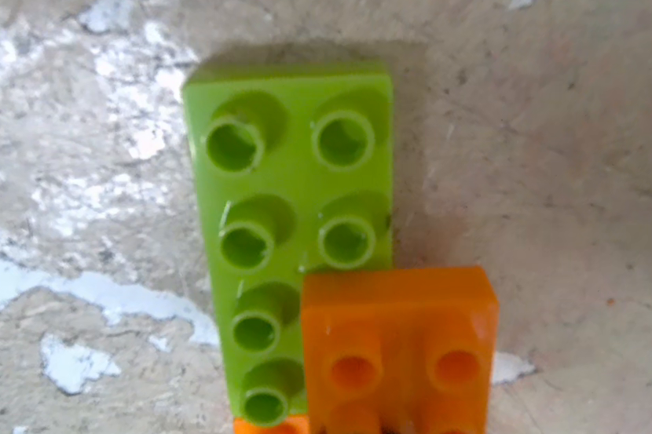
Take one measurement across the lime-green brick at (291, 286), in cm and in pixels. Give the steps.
True size ~ 6.0 cm
Edges: (286, 66), (295, 413)
Size in the image = sqrt((295 - 286)**2 + (413 - 66)**2) = 347 px
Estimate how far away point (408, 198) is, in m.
0.10
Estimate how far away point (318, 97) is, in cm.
7.9
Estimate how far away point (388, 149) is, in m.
0.08
